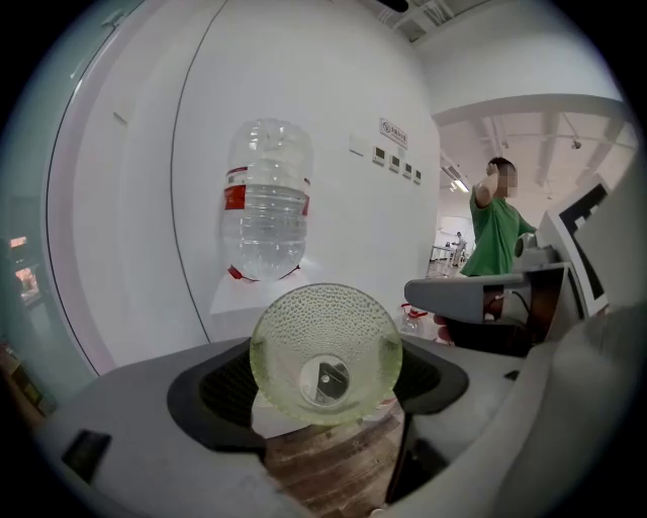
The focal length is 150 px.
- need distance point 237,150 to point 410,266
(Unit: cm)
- about 125.8 cm
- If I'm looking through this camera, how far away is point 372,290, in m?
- about 0.941 m
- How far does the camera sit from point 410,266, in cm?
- about 111.2 cm
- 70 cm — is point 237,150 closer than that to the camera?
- yes
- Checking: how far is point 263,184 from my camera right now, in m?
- about 0.323 m
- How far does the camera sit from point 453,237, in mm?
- about 5660 mm
